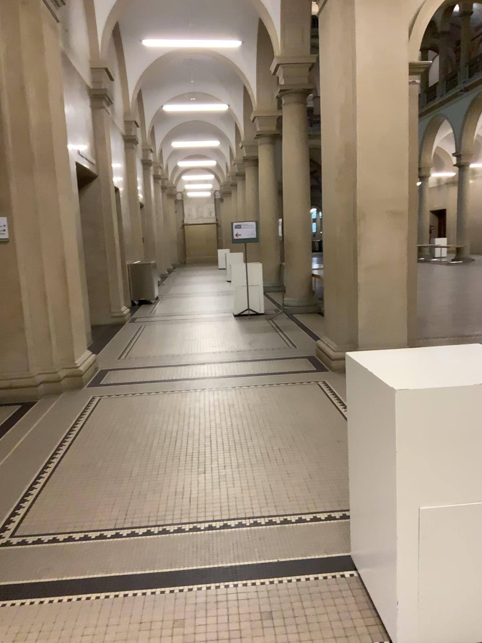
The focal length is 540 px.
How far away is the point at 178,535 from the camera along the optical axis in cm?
277

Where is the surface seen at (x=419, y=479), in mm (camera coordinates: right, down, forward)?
(600, 542, 1816)

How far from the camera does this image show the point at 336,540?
2672 millimetres

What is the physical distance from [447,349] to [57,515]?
7.46ft

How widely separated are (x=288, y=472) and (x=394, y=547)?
1.61 metres

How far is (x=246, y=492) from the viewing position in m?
3.19

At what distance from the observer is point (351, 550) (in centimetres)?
237

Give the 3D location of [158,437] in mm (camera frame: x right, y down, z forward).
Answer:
(-648, 907, 4145)

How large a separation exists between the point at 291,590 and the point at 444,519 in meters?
0.81

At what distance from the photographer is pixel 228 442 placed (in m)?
3.98

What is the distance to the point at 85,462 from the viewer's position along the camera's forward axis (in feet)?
12.3

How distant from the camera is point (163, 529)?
282cm

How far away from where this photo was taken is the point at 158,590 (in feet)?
7.69

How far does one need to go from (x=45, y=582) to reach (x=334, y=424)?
250cm

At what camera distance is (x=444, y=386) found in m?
1.79

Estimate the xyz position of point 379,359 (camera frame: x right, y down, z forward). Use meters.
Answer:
(0.56, 0.16, 2.18)

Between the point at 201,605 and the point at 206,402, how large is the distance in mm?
2755
